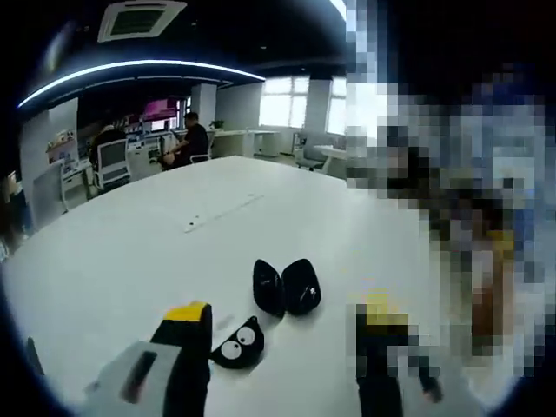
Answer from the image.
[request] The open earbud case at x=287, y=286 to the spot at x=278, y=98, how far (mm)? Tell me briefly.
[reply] Just about 5386 millimetres.
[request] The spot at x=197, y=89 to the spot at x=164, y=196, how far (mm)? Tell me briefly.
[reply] Just about 5698 millimetres.
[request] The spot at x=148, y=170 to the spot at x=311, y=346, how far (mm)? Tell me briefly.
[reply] Just about 3194 millimetres.
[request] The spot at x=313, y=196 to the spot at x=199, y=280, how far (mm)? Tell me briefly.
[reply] Just about 557 millimetres.
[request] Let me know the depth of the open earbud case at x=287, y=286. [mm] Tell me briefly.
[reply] About 272 millimetres from the camera.
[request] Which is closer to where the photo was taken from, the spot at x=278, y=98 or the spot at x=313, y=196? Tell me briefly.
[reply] Looks like the spot at x=313, y=196.
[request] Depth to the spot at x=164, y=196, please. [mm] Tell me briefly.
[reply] 666 millimetres from the camera.
